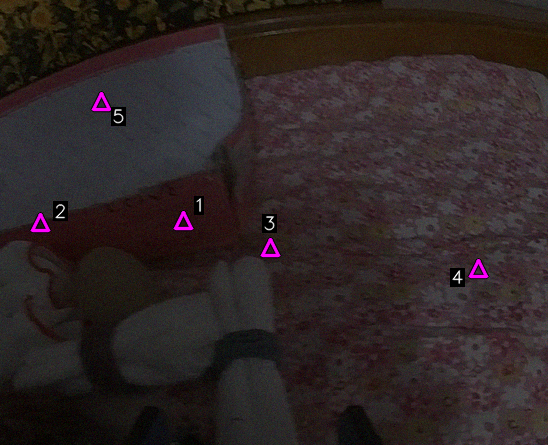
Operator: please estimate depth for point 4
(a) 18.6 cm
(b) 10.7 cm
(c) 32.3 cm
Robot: (a) 18.6 cm
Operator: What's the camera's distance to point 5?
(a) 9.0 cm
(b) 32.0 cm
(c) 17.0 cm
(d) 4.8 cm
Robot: (b) 32.0 cm
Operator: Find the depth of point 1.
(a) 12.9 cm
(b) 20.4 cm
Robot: (b) 20.4 cm
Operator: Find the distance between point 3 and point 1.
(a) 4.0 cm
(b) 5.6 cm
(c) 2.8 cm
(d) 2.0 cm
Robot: (b) 5.6 cm
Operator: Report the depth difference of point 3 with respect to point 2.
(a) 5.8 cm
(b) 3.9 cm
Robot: (b) 3.9 cm
